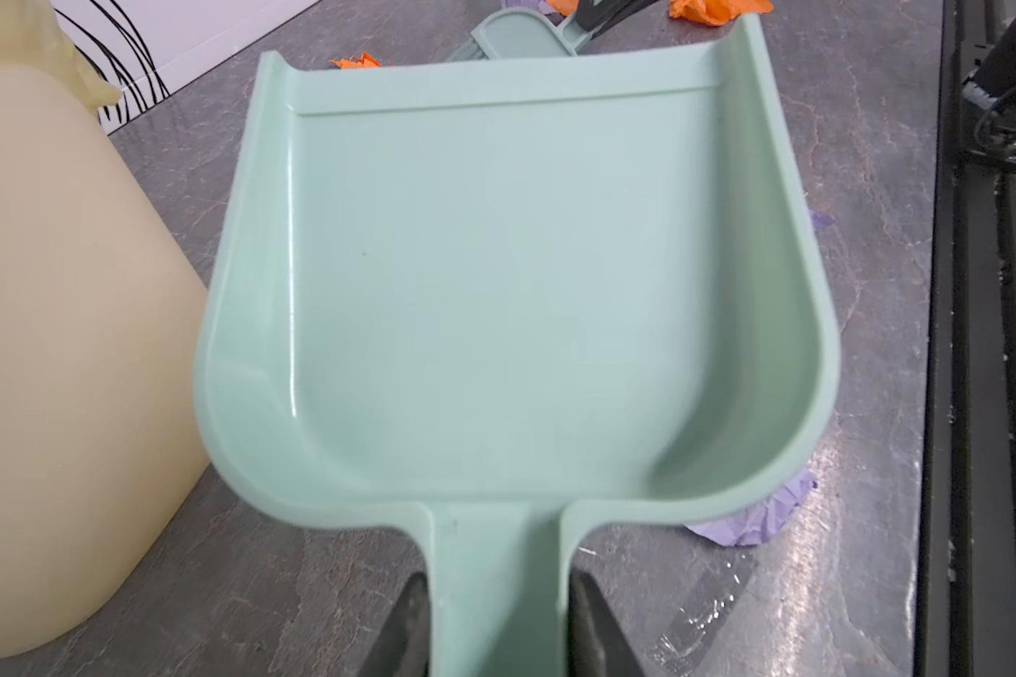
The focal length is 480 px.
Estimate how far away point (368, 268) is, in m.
0.136
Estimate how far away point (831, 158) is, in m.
0.428
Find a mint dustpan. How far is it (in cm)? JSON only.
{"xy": [513, 297], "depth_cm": 13.2}
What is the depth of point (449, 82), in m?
0.144
